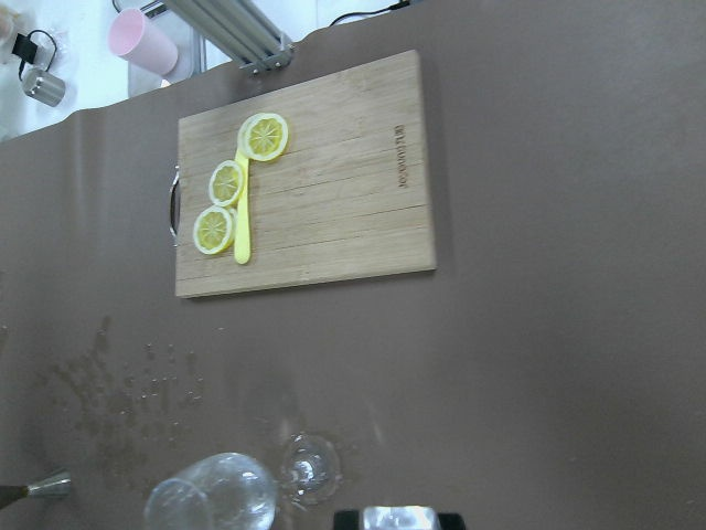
Euclidean distance point (267, 210) to point (527, 515) (inches): 15.9
point (374, 430) depth value (inches): 20.2
closer one (point (44, 295), point (620, 190)): point (620, 190)
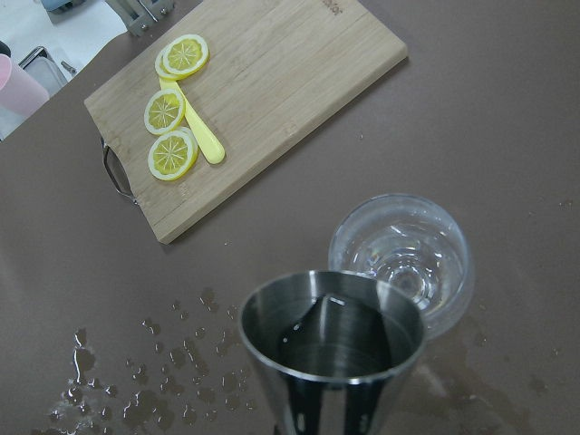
Euclidean distance point (19, 297) to point (520, 171) (inches): 22.4
point (221, 179) depth value (inches): 17.6
closer one (point (386, 410), point (498, 294)): point (386, 410)
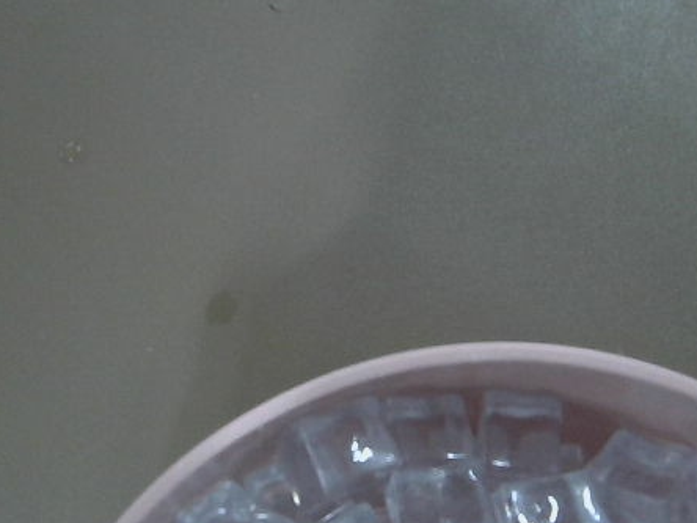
Euclidean distance point (620, 68) to point (490, 46) (inches): 1.7
point (490, 46) depth value (inches): 9.8
